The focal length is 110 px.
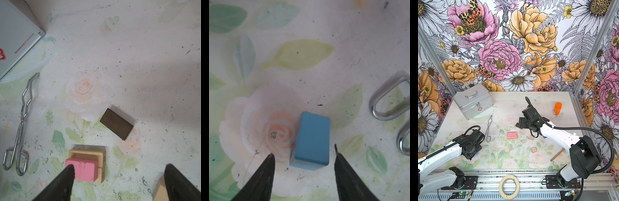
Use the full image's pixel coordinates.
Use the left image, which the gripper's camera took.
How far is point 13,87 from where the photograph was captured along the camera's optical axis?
371 millimetres

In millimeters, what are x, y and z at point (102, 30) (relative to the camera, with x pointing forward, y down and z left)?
(283, -157, -7)

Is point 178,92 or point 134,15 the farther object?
point 134,15

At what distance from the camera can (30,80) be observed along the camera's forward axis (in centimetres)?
32.3

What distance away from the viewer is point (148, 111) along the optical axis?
199 mm

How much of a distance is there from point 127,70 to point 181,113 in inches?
5.12

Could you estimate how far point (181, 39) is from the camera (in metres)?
0.200

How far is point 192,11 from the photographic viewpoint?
7.94 inches

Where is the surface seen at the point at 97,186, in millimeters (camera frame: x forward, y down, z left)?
(211, 152, 4)

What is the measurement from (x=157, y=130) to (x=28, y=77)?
0.357 m

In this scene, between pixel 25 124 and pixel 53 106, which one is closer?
pixel 53 106

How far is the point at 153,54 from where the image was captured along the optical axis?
218mm

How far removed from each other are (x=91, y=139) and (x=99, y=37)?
0.223m

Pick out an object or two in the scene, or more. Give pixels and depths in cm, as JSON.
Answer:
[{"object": "dark brown bar", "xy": [116, 126], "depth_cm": 20.4}]

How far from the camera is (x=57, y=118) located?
0.933ft

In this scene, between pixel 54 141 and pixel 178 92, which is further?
pixel 54 141

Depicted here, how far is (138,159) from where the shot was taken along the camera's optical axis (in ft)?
0.622

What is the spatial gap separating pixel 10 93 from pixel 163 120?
411 mm
